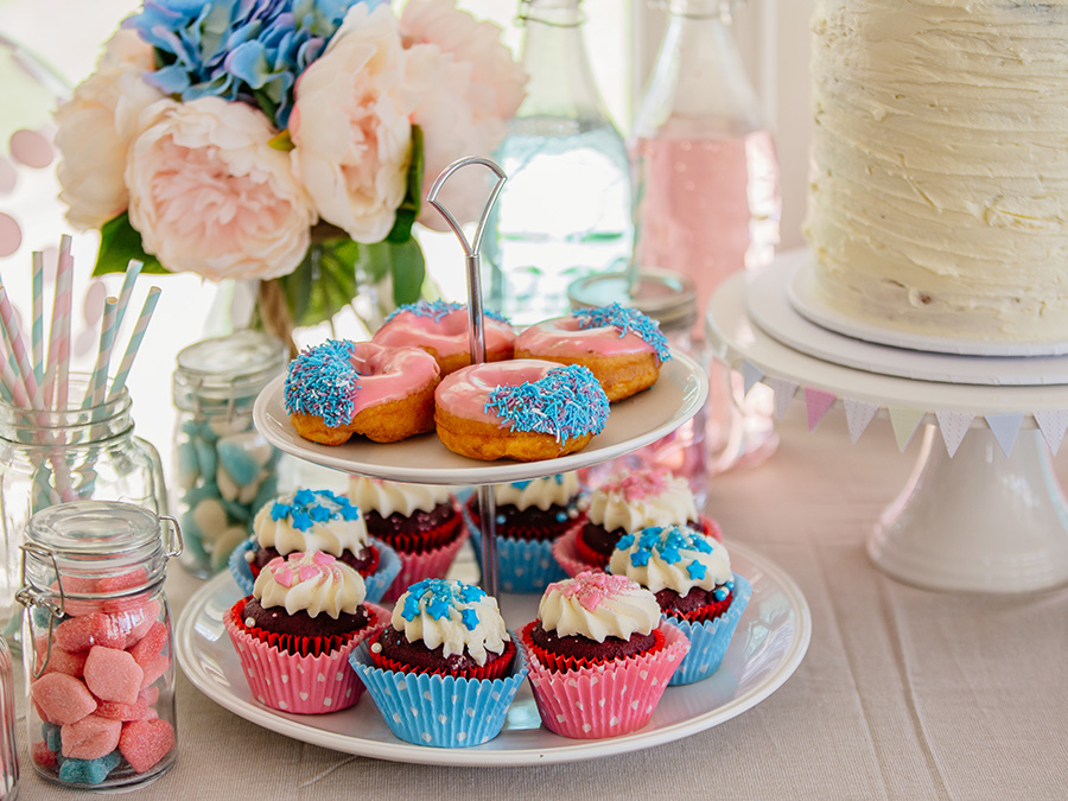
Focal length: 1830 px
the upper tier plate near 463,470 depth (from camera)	71.5 cm
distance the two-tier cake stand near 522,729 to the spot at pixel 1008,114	34.2 cm
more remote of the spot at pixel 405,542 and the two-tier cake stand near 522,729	the spot at pixel 405,542
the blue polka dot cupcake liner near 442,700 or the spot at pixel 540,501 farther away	the spot at pixel 540,501
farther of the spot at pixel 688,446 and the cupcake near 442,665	the spot at pixel 688,446
